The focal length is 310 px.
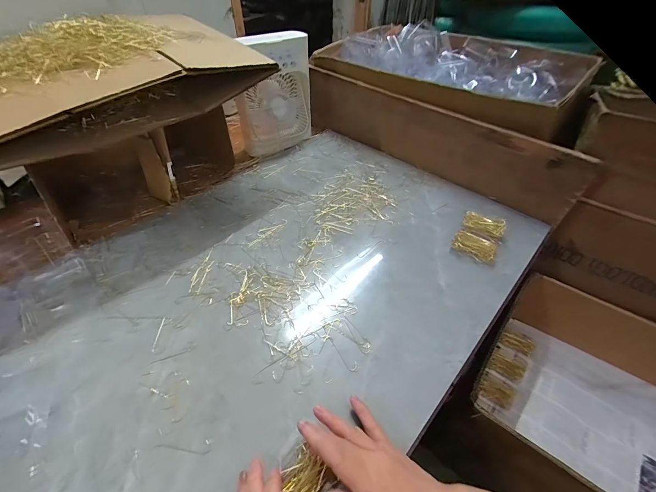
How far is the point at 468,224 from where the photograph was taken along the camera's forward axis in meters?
0.604

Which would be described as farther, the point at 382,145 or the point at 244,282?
the point at 382,145

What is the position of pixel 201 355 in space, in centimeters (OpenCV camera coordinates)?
(-17.1, 14.9, 41.8)

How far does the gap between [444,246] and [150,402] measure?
1.686 ft

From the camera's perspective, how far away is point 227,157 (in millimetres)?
726

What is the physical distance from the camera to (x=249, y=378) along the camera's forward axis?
0.397 m

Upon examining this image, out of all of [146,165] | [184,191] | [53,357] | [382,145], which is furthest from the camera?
[382,145]

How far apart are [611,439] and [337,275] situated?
60.9cm

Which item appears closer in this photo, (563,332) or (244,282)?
(244,282)

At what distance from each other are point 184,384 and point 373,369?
0.242 metres

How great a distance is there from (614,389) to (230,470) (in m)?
0.759

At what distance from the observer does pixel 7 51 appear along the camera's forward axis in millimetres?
449

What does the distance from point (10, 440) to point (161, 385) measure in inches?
6.16

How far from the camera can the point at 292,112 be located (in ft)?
2.784

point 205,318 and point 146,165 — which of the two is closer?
point 205,318

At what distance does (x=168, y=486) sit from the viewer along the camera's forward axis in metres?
0.320

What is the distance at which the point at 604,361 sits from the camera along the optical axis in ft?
2.097

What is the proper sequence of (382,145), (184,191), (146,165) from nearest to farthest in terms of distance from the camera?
(146,165), (184,191), (382,145)

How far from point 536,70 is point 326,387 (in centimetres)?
88.9

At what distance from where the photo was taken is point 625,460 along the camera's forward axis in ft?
1.816

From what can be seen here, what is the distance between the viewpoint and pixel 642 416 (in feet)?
1.973

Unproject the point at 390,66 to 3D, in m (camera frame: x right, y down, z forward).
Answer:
(0.169, -0.485, 0.834)

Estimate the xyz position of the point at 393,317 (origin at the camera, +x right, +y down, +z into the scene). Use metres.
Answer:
(0.098, 0.108, 0.465)
